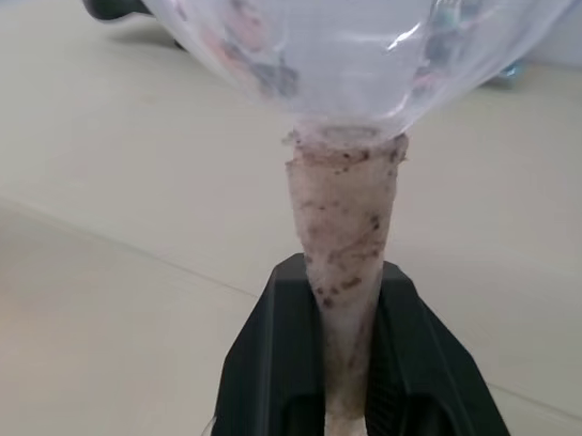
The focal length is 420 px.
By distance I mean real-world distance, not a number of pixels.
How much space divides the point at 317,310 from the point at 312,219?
17mm

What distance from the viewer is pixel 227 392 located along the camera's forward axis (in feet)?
0.194

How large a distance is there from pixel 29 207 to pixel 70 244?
0.047m

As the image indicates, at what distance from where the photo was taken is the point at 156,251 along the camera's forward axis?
217mm

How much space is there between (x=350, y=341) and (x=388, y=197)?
2.5 cm

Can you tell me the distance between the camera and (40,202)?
24.7 cm

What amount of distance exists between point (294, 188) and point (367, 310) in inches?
0.93

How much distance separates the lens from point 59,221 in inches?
9.24

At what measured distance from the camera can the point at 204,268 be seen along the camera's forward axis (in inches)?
8.16

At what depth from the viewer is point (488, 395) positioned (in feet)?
0.199

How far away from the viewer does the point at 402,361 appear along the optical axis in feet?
0.202

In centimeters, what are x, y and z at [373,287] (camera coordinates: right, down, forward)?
(1.3, 1.1, 6.7)

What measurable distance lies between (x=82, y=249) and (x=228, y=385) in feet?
0.610

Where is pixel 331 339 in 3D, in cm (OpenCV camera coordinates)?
(0.7, 2.0, 6.9)

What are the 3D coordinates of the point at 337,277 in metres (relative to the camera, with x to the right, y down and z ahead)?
(0.007, 0.009, 0.065)

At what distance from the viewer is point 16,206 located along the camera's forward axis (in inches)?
9.63

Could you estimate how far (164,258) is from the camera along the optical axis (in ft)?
0.700
